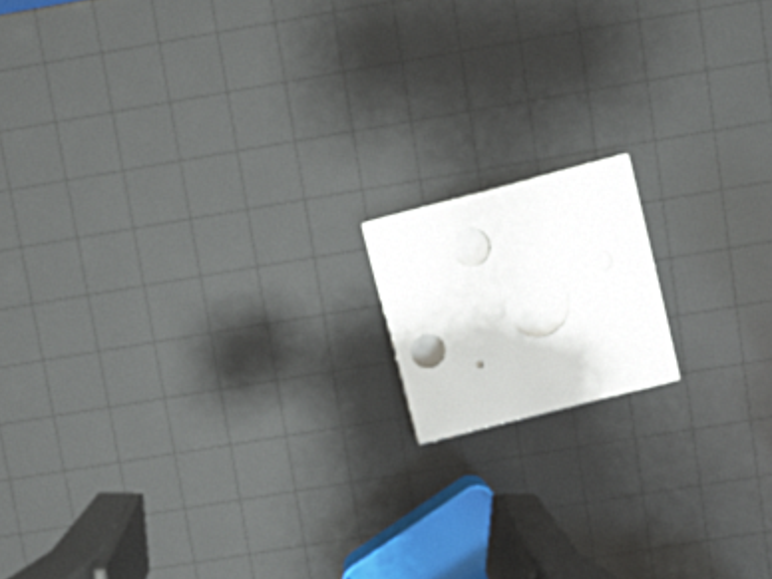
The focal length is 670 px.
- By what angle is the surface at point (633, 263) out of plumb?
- 90 degrees
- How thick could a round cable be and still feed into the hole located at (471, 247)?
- 1 inch
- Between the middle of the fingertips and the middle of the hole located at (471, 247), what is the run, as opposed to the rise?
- 4 inches
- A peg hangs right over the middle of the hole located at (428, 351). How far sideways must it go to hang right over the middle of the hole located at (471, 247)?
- 3 inches
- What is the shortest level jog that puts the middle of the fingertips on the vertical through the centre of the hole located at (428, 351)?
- 2 inches
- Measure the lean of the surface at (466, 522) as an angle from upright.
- 90 degrees
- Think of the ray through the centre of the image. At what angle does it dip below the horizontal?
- 87 degrees
